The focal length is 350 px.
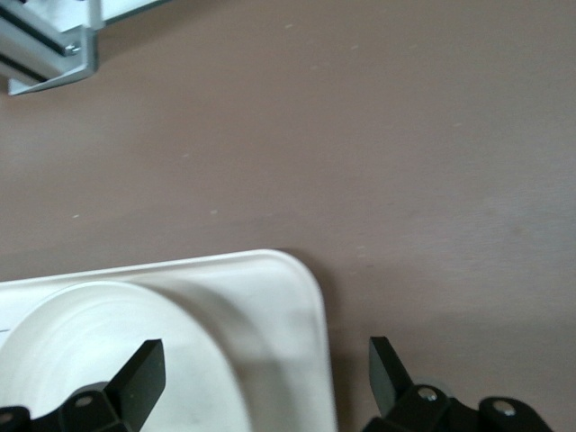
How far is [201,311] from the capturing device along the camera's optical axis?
0.721 ft

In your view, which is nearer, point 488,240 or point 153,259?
point 488,240

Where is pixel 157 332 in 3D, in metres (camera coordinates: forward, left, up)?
(0.225, 0.087, -0.075)

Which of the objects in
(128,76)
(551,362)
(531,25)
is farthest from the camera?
(128,76)

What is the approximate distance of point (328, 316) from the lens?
202mm

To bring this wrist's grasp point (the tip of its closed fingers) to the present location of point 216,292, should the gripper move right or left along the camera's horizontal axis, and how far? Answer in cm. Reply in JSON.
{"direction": "left", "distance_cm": 3.5}

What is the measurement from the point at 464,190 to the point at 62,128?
11.79 inches

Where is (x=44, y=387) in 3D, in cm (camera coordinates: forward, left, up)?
(24.3, 17.3, -12.0)

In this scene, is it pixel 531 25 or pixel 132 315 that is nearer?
pixel 531 25

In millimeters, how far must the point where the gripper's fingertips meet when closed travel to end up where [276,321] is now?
41

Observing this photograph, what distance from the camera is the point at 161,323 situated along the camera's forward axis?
8.86 inches

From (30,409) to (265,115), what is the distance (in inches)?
10.25

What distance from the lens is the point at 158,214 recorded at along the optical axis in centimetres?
24.3

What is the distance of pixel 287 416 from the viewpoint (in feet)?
0.644

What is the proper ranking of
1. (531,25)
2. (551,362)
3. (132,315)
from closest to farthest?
(551,362)
(531,25)
(132,315)

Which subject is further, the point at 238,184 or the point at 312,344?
the point at 238,184

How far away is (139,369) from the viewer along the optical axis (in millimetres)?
124

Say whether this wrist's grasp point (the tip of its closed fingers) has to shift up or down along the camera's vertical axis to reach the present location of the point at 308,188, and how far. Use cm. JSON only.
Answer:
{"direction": "up", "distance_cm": 7.8}

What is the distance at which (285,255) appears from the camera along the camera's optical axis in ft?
0.676

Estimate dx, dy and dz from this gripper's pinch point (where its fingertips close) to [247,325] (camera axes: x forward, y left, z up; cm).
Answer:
(4.6, 1.5, -0.5)

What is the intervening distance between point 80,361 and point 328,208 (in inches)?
7.89

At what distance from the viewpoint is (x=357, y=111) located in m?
0.215

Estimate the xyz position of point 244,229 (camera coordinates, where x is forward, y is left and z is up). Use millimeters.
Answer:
(224, 29, -7)

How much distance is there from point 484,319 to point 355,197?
0.094m

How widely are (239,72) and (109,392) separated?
20.6cm

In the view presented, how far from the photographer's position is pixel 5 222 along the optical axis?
0.281 meters

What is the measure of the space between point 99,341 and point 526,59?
1.043 feet
